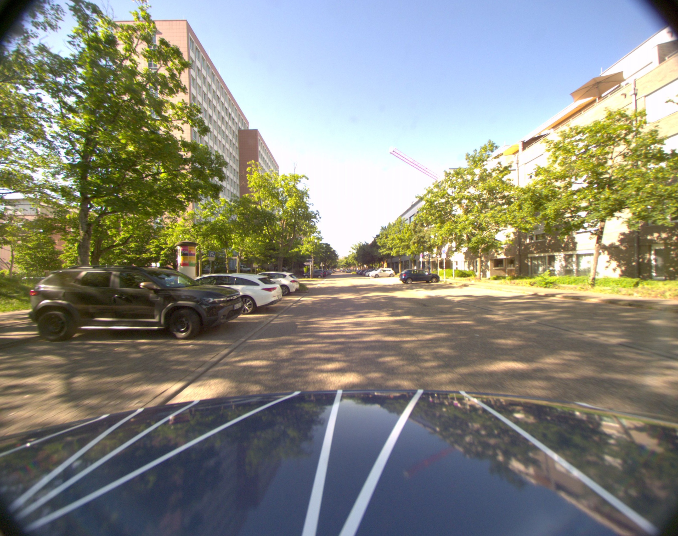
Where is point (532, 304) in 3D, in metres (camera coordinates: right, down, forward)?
(7.88, 1.40, 9.79)

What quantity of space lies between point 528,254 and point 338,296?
19.5 m

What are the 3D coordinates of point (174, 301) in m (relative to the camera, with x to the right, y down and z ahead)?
(-3.60, 0.67, 5.18)

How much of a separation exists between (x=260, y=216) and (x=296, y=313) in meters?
10.1

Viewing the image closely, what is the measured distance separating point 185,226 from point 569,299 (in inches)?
1207

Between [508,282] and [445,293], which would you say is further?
[508,282]

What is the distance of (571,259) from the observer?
1859 centimetres

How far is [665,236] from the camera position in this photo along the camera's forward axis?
12.9 metres

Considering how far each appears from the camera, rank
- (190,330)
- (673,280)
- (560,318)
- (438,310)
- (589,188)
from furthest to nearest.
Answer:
1. (673,280)
2. (589,188)
3. (438,310)
4. (560,318)
5. (190,330)

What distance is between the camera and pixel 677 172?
9.76 m

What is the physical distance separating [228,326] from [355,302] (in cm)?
685

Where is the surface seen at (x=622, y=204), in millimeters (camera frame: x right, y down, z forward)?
(13131, -3085, 11064)

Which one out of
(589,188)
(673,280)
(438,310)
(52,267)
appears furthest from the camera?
(52,267)

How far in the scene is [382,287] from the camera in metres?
20.3

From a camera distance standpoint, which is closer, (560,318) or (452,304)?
(560,318)

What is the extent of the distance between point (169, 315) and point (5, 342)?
12.3 feet

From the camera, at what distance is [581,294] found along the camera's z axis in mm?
11444

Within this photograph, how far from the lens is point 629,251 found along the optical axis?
47.8 feet

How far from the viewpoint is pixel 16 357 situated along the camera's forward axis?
15.2ft

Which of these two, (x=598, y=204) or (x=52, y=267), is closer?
(x=598, y=204)

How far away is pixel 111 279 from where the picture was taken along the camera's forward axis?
5.29 metres

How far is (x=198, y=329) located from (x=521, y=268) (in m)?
27.4

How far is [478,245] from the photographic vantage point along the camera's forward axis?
19489 millimetres
